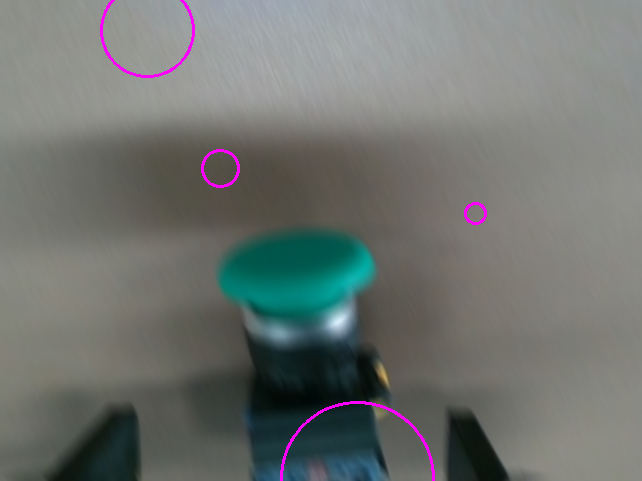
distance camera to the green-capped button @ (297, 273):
13.0 centimeters
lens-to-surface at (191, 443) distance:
16.4 centimeters
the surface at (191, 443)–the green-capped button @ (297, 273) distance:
7.3 centimeters
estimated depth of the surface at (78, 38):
13.2 centimeters
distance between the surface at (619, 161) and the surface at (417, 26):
6.9 centimeters
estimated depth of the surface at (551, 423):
16.8 centimeters
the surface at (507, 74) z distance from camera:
13.9 centimeters
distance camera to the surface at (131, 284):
15.0 centimeters
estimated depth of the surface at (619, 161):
14.6 centimeters
